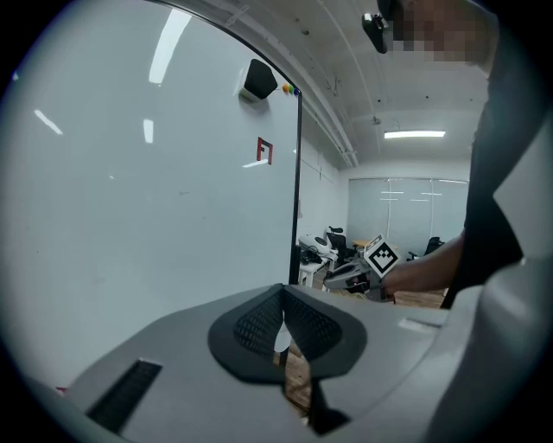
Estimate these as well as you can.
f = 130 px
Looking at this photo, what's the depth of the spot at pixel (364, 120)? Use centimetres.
approx. 205.6 cm
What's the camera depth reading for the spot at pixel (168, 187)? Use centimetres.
approx. 15.1 cm
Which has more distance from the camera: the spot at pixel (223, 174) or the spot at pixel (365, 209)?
the spot at pixel (365, 209)
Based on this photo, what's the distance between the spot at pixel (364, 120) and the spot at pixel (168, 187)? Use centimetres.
approx. 343.5 cm
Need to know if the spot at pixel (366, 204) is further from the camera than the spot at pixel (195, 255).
yep
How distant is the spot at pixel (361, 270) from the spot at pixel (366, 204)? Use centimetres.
approx. 351.9 cm
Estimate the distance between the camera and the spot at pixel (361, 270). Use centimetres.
approx. 27.1 cm
